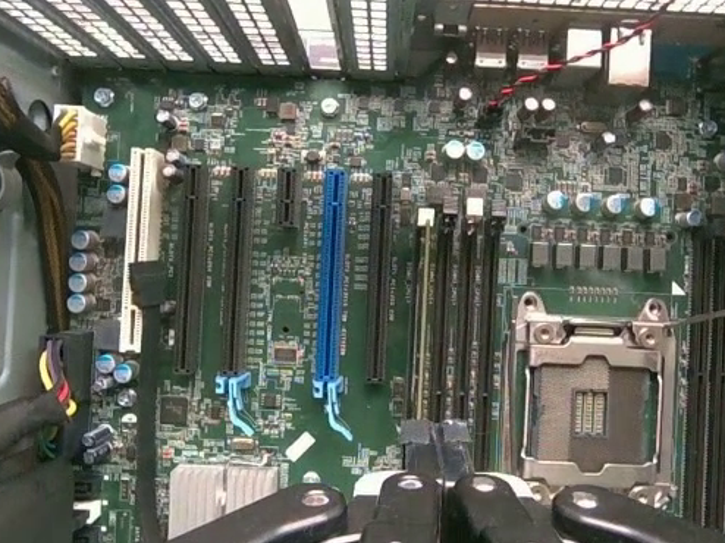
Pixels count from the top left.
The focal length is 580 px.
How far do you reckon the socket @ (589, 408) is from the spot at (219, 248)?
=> approx. 0.180 m
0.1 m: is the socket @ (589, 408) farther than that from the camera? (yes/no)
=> yes
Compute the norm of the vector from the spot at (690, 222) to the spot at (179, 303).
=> approx. 0.228 m
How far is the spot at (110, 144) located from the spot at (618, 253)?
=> approx. 0.233 m
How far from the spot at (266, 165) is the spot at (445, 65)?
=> approx. 0.092 m
